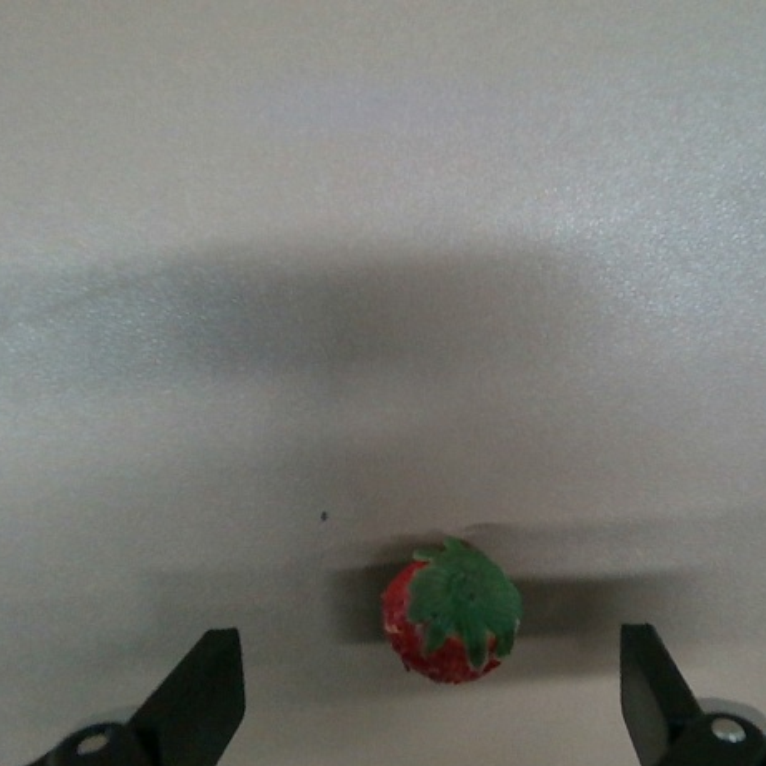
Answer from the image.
[request] Give me the range from the camera to the small red strawberry. Report lengths in inches.
[reply] About 5.9 inches
[request] Find the true width of the small red strawberry. Report lengths in inches.
[reply] About 1.2 inches
